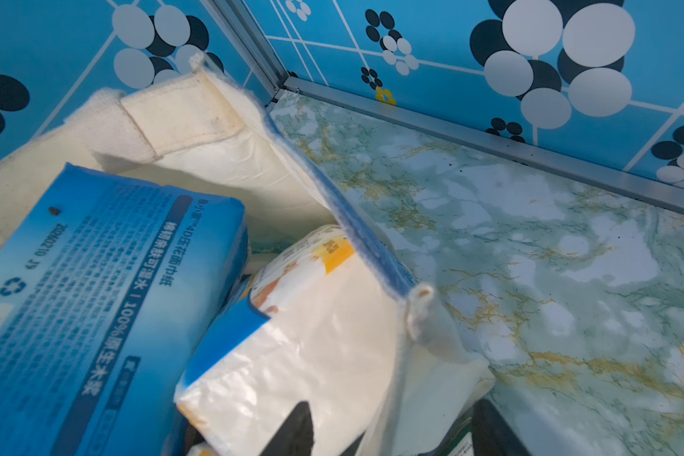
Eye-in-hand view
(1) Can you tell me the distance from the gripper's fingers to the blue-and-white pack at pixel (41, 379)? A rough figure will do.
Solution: approximately 14 centimetres
